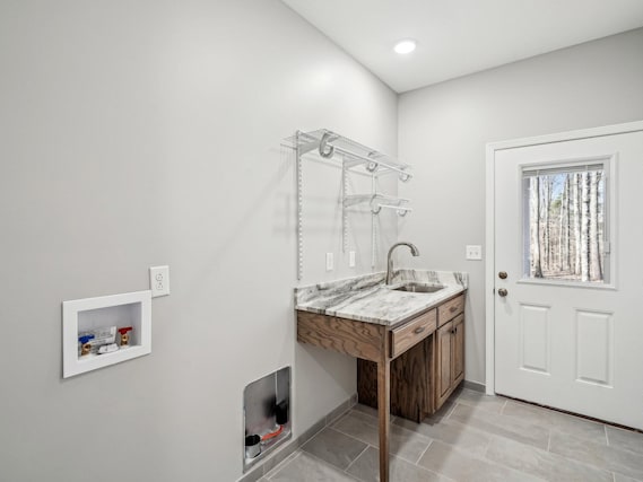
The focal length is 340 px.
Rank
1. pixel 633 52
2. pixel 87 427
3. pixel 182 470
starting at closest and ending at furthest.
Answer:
pixel 87 427 → pixel 182 470 → pixel 633 52

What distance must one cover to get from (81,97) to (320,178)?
1.35m

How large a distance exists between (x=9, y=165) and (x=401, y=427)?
2421mm

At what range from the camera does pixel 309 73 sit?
2.14 meters

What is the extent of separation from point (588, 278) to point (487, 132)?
4.23 feet

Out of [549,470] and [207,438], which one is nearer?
[207,438]

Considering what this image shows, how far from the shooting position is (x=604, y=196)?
233 cm

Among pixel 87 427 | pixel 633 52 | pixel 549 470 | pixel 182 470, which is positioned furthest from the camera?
pixel 633 52

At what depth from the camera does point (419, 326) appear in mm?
1990

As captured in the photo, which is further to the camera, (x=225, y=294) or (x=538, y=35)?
(x=538, y=35)

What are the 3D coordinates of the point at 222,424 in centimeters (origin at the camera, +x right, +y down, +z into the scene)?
(-48, 88, 162)

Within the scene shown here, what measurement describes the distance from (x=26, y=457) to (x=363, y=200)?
2.01 meters

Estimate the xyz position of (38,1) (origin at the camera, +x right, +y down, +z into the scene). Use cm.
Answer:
(-89, -75, 105)

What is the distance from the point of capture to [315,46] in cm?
220

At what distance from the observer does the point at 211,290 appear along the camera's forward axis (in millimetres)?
1572

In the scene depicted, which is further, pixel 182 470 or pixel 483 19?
pixel 483 19

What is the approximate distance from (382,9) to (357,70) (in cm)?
59

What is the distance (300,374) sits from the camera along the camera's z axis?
6.85 feet

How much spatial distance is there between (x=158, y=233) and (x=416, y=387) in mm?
1909

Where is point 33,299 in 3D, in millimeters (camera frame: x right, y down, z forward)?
(-901, 184, 1050)

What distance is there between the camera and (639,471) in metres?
1.84

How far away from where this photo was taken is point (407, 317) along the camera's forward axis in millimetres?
1835

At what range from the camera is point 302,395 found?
210cm
